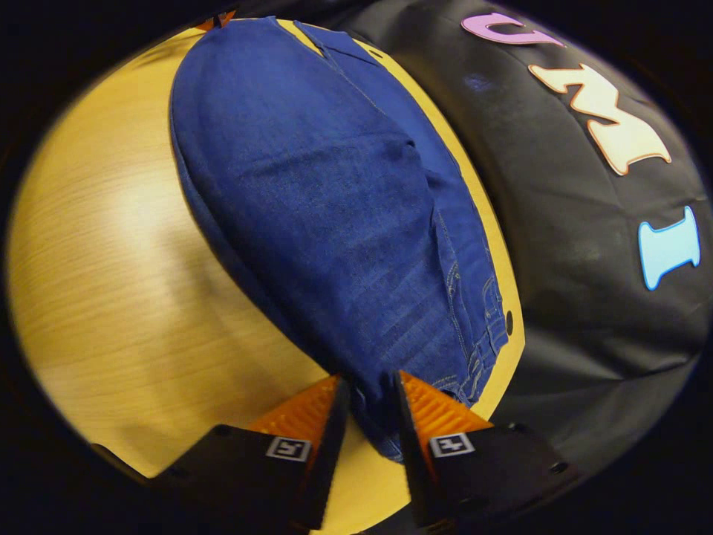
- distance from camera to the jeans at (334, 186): 13.8 centimeters
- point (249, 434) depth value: 6.3 centimeters
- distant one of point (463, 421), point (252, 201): Point (252, 201)
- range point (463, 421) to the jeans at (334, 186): 16.0 centimeters
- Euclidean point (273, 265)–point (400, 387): 10.0 centimeters
